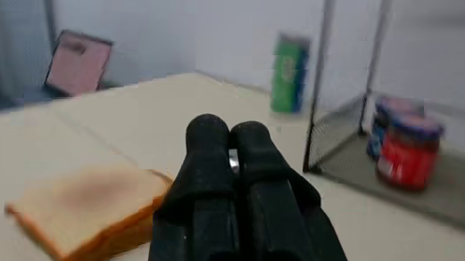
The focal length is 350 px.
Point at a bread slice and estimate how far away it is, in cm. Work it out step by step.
Location: (87, 216)
Edges: (36, 241), (166, 176)
Size in pixels = sqrt((166 - 36)^2 + (241 - 176)^2) = 145 px
Actual size ≈ 13.6 cm
Depth = focal length * actual size / size in pixels = 350 * 13.6 / 145 = 32.8 cm
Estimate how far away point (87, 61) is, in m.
1.029
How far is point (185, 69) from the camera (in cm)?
89.2
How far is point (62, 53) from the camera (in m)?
1.127
